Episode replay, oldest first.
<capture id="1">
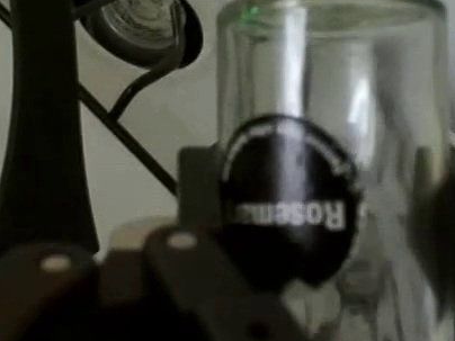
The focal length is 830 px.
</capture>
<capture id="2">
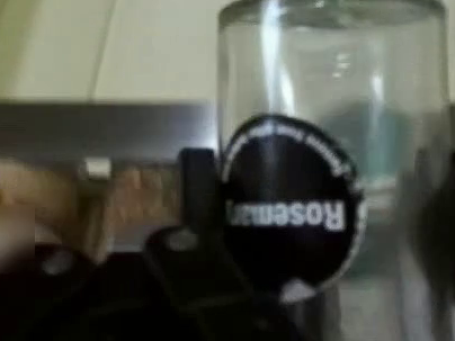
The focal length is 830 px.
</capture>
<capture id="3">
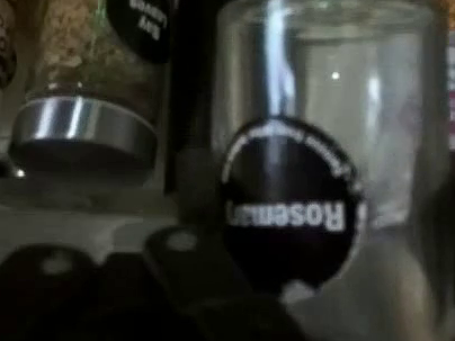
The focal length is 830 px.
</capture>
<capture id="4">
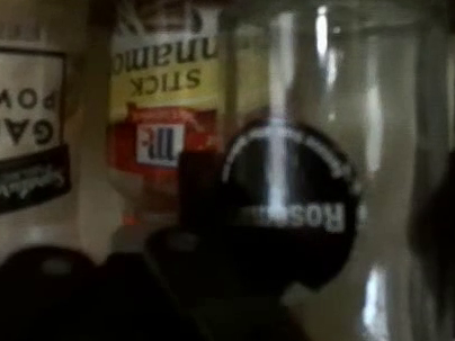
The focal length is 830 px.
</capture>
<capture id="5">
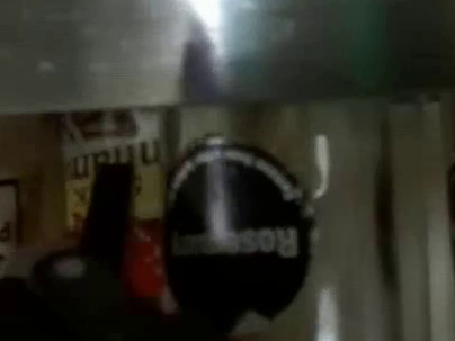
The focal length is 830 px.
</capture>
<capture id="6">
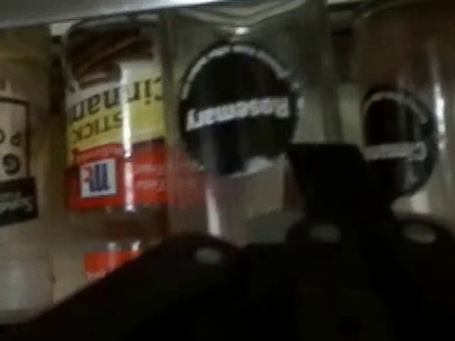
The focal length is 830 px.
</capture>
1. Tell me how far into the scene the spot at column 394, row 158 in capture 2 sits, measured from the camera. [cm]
14.6 centimetres
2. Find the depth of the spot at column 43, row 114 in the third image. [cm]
23.5 centimetres
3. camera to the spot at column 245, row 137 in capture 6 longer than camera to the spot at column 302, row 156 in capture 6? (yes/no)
Yes
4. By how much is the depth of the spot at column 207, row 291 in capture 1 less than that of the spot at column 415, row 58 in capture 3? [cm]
3.6 centimetres
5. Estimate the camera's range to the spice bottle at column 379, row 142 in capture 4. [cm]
14.9 centimetres
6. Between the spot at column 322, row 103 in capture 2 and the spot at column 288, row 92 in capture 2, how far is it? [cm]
0.6 centimetres
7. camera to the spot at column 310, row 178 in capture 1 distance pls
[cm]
14.6 centimetres
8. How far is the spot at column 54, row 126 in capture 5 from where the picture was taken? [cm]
17.4 centimetres
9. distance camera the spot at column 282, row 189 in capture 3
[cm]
14.4 centimetres
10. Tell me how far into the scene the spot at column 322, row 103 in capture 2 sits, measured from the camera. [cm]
14.3 centimetres
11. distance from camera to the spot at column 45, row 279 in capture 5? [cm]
11.6 centimetres
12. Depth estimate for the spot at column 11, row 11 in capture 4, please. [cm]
16.0 centimetres
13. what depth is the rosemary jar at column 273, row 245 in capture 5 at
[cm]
15.3 centimetres
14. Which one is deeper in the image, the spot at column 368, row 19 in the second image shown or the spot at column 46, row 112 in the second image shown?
The spot at column 46, row 112 in the second image shown
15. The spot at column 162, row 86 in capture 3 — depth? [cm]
26.2 centimetres
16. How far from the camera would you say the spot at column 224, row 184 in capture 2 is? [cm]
15.1 centimetres
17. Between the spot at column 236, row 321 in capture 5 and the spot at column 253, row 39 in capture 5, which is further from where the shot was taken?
The spot at column 236, row 321 in capture 5
